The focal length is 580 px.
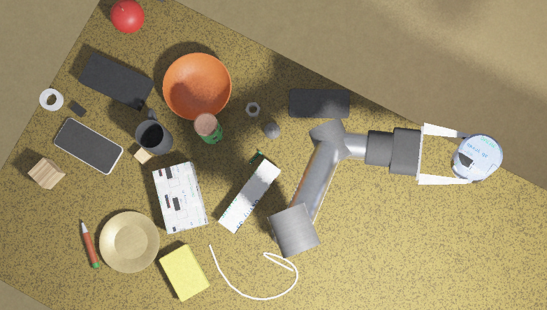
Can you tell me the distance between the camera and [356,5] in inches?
90.60

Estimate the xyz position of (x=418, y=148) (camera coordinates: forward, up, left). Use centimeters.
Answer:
(114.8, 1.2, -28.6)

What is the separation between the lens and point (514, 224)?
4.515 feet

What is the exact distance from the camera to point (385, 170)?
4.582 ft

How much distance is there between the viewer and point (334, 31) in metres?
2.289

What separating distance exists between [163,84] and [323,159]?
0.480 metres

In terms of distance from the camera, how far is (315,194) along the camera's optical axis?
3.519 feet

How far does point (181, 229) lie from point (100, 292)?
10.08 inches

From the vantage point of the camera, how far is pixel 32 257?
138.2cm

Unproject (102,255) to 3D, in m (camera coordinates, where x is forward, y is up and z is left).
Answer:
(1.362, -0.237, 0.403)

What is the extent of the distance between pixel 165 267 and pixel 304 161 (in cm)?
41.1

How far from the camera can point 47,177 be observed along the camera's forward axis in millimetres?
1354

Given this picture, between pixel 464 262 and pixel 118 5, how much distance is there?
1021mm

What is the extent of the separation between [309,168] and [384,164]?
158mm

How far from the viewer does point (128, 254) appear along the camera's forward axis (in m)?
1.376

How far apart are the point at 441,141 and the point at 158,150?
2.208ft

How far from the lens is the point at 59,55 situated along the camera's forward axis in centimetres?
229.3

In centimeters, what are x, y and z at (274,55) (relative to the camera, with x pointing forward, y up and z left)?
(143.6, 24.5, -0.3)
